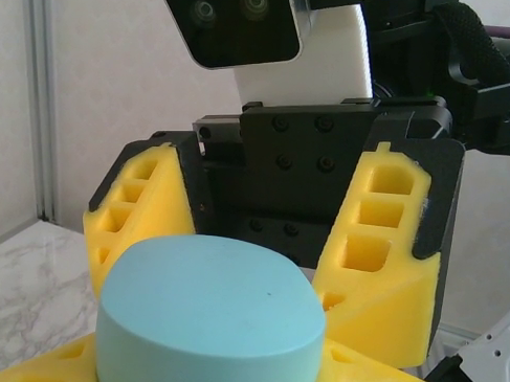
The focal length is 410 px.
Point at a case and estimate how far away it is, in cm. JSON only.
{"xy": [211, 351], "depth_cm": 5.5}
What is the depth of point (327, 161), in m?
0.149
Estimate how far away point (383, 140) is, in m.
0.117
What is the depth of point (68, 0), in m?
0.708
